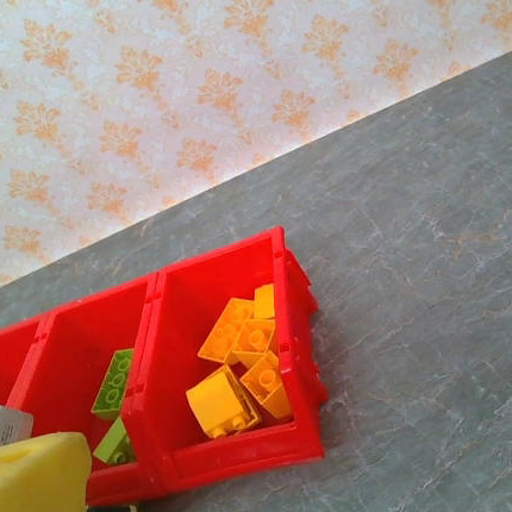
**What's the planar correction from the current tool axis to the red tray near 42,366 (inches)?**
left by 9.6, down by 6.5

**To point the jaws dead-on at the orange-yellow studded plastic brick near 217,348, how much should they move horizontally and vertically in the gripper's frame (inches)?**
left by 3.6, down by 6.0

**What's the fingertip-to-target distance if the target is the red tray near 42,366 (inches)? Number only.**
15.4

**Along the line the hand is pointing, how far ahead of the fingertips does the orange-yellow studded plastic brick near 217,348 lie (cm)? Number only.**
26.5

